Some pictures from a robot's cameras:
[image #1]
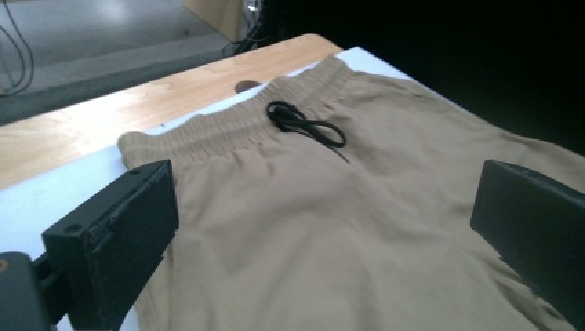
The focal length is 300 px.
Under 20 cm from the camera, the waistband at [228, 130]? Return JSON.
{"result": false}

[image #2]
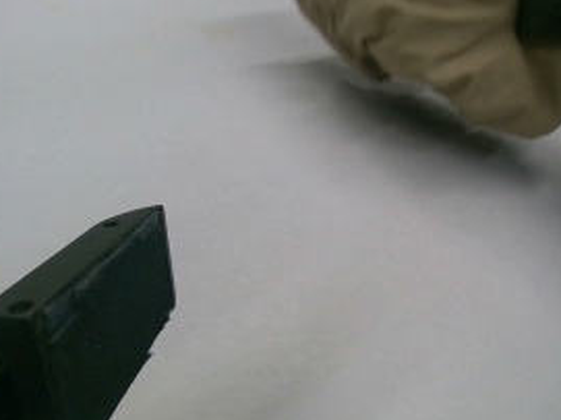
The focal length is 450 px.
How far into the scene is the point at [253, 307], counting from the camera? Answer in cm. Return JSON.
{"result_cm": 18.6}

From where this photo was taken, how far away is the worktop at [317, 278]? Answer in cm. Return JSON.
{"result_cm": 20.3}

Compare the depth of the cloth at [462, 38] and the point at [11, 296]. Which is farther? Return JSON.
{"result": "cloth at [462, 38]"}

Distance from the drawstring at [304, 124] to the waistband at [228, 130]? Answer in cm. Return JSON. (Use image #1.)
{"result_cm": 8.6}

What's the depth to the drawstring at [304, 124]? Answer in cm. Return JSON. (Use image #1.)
{"result_cm": 34.5}

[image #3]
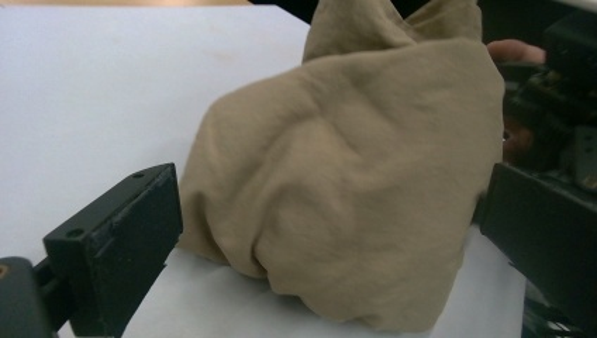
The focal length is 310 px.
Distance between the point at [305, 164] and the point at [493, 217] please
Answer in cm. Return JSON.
{"result_cm": 7.5}

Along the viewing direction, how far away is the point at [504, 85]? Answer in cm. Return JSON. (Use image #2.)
{"result_cm": 24.4}

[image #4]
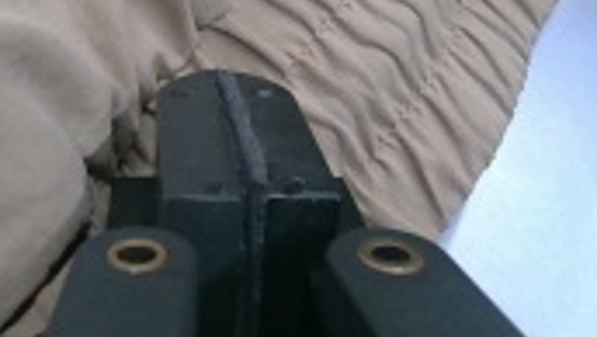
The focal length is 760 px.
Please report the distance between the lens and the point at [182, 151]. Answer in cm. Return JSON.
{"result_cm": 9.3}

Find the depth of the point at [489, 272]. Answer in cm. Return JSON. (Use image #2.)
{"result_cm": 22.8}

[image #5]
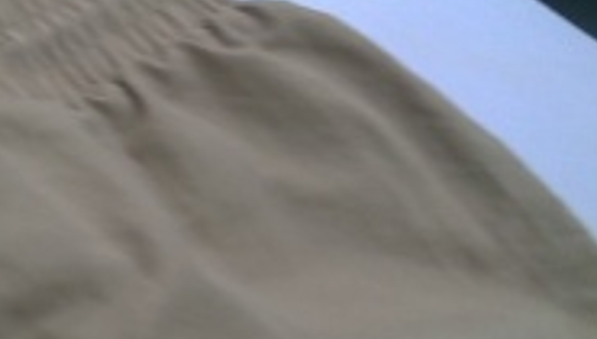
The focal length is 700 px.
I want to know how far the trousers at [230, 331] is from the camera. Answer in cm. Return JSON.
{"result_cm": 17.2}

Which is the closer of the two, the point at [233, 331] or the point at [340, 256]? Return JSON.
{"result": "point at [233, 331]"}

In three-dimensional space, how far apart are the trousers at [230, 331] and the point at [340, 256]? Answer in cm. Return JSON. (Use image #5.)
{"result_cm": 6.7}

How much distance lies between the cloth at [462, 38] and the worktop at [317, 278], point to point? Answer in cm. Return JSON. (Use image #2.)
{"result_cm": 15.9}

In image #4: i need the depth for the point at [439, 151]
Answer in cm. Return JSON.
{"result_cm": 15.0}

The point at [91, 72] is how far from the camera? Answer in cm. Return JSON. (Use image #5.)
{"result_cm": 21.1}

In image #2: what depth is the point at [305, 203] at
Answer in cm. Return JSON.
{"result_cm": 23.7}

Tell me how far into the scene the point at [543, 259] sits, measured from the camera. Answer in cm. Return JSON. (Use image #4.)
{"result_cm": 15.9}

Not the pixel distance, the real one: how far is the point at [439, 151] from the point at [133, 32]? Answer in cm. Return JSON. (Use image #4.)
{"result_cm": 6.2}

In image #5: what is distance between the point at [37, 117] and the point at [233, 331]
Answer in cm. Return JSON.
{"result_cm": 7.6}

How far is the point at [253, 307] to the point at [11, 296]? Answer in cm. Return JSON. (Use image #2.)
{"result_cm": 12.6}

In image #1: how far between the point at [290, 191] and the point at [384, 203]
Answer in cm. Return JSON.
{"result_cm": 10.2}

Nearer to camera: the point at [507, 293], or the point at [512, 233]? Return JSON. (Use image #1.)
{"result": "point at [512, 233]"}

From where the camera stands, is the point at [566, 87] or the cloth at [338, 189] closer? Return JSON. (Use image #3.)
{"result": "cloth at [338, 189]"}

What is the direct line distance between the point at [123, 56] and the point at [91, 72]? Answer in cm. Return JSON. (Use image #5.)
{"result_cm": 1.2}

